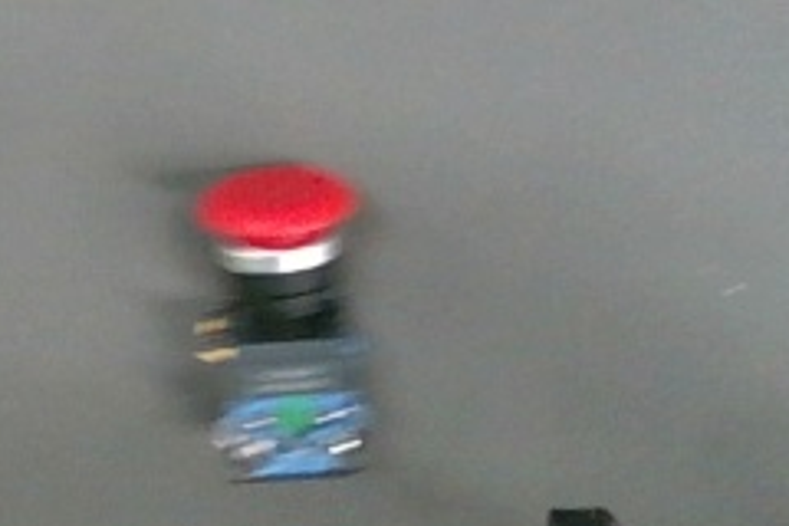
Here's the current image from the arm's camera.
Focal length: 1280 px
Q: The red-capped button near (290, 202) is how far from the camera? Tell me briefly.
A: In this image, the depth of the red-capped button near (290, 202) is roughly 32.7cm.
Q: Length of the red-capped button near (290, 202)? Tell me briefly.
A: The physical length of the red-capped button near (290, 202) comes to roughly 4.2cm.
